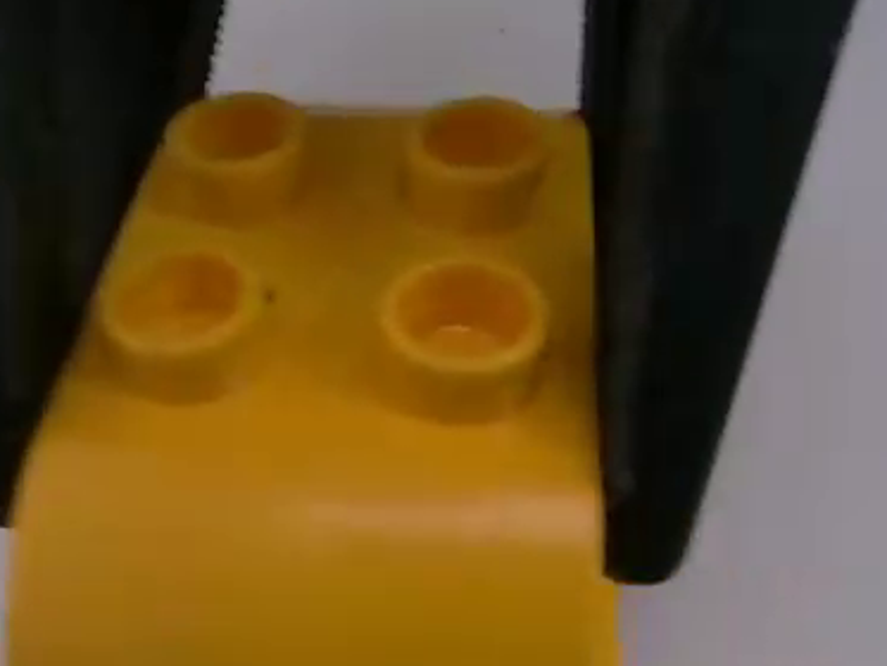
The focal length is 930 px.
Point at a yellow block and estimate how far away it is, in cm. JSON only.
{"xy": [312, 605], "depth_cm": 5.0}
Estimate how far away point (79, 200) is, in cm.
5.9
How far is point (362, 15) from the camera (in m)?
0.19
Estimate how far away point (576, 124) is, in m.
0.07
